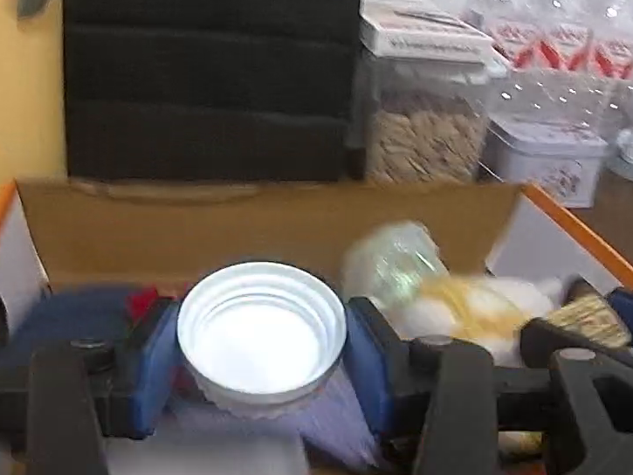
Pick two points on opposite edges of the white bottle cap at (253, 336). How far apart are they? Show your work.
Real size ~ 3.5 cm
Edges: (187, 362), (342, 303)
Apparent size = sqrt((342 - 187)**2 + (362 - 303)**2) = 166 px
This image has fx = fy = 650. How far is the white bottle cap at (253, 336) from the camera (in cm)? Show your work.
Distance from the camera = focal length * real size / apparent size = 650 * 3.5 / 166 = 13.7 cm
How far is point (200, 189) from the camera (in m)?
0.378
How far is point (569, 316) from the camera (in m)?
0.190
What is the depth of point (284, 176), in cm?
54.9
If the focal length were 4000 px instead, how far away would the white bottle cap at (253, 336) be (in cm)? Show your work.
Distance from the camera = focal length * real size / apparent size = 4000 * 3.5 / 166 = 84.3 cm
